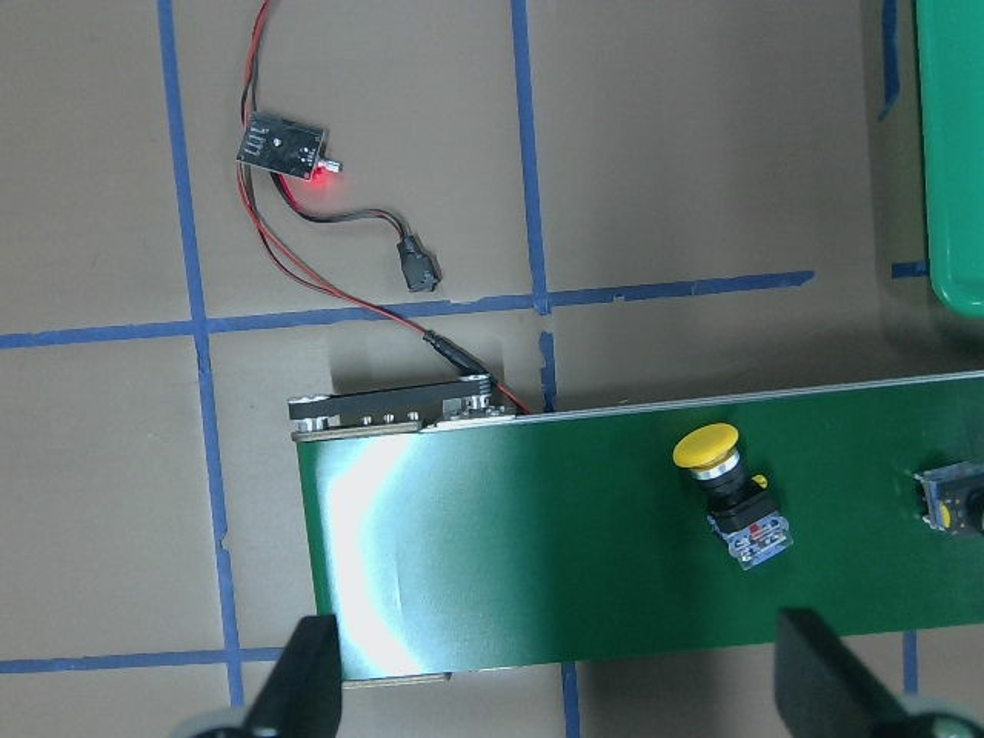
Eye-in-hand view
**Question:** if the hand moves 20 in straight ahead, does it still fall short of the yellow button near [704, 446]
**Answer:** no

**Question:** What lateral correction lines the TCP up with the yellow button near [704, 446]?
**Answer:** right by 4.2 in

